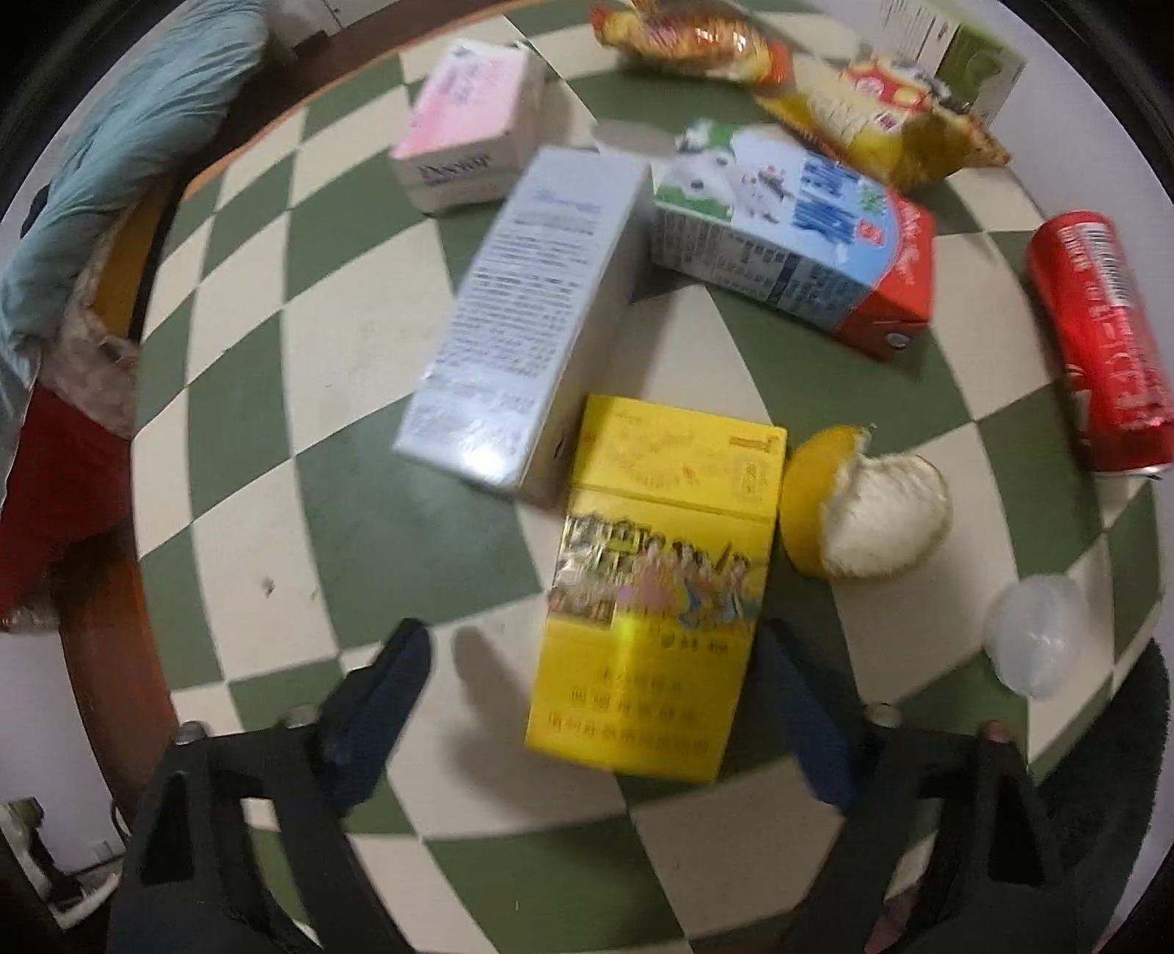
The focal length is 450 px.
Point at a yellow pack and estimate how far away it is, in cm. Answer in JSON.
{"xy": [649, 588], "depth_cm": 8.7}
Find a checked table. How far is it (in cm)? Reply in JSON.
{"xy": [352, 529], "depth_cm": 11.1}
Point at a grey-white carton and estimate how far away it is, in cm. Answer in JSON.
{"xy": [527, 322], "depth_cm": 8.4}
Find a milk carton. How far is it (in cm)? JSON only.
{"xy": [792, 235], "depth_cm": 8.3}
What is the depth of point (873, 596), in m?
0.094
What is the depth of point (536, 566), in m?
0.104
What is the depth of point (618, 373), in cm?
10.8
